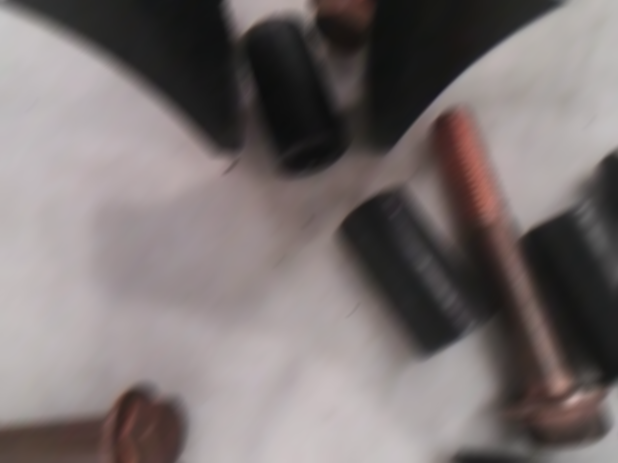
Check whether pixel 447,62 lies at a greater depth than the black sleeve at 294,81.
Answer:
No
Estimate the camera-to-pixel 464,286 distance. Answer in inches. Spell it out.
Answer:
Four inches
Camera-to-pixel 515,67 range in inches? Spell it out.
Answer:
Five inches
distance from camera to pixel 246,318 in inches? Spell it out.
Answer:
Five inches
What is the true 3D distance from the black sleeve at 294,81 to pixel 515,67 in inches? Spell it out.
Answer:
Two inches
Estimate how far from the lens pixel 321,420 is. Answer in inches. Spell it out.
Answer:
Four inches
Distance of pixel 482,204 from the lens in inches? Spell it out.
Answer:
Four inches
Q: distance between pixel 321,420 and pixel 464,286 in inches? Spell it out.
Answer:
Two inches
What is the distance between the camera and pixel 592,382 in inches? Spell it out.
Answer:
Four inches
